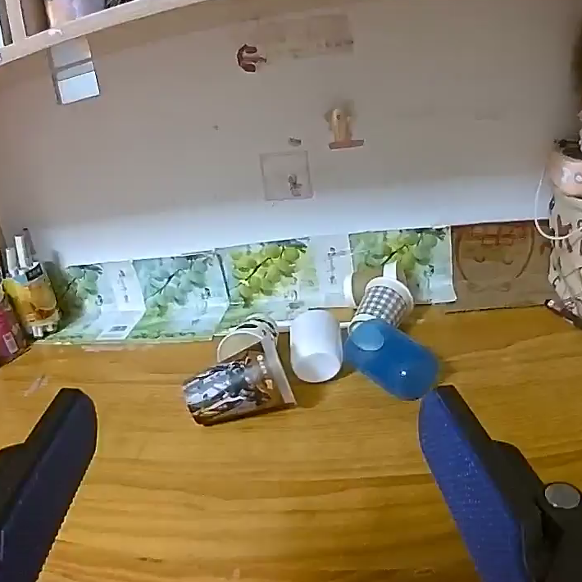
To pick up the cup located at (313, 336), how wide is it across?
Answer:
6.0 centimeters
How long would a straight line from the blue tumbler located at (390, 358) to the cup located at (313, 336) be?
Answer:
10.2 centimeters
